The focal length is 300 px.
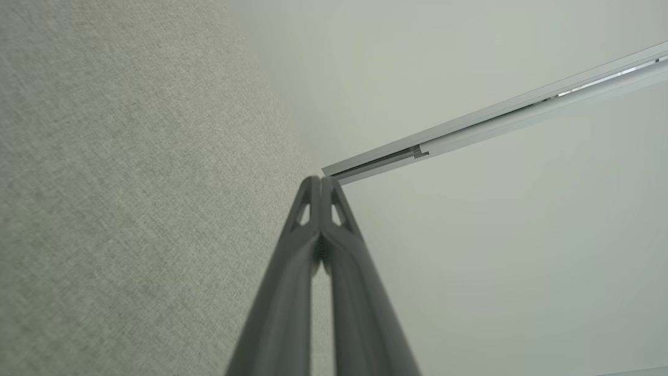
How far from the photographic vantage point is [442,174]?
2.456ft

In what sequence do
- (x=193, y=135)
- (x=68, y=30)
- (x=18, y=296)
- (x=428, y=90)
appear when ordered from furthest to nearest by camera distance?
(x=428, y=90)
(x=193, y=135)
(x=68, y=30)
(x=18, y=296)

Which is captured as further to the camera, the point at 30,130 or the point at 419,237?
the point at 419,237

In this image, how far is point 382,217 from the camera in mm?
846

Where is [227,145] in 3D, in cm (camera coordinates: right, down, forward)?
(-8.8, -3.5, 24.6)

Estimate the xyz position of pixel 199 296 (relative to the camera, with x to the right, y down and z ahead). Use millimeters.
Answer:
(-79, 64, 180)

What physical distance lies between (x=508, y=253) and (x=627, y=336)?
0.435m

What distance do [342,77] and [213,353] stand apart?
1.909ft

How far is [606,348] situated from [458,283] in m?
0.481

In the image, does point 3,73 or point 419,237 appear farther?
point 419,237

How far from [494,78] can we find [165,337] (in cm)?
67.1

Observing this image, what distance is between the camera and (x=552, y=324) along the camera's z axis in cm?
92.6

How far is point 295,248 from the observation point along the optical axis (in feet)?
0.249

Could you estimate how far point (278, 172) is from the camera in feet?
1.025

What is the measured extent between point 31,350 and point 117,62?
154 millimetres

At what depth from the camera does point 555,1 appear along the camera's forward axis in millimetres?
503

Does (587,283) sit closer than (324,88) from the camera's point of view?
No

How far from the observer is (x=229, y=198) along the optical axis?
229mm

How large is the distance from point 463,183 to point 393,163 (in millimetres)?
177

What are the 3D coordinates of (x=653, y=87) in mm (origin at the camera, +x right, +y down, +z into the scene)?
(625, -195, 557)

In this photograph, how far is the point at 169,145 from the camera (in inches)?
7.56

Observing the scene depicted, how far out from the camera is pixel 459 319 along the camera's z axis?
100.4 centimetres

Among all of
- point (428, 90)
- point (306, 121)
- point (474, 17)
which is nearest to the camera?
point (474, 17)
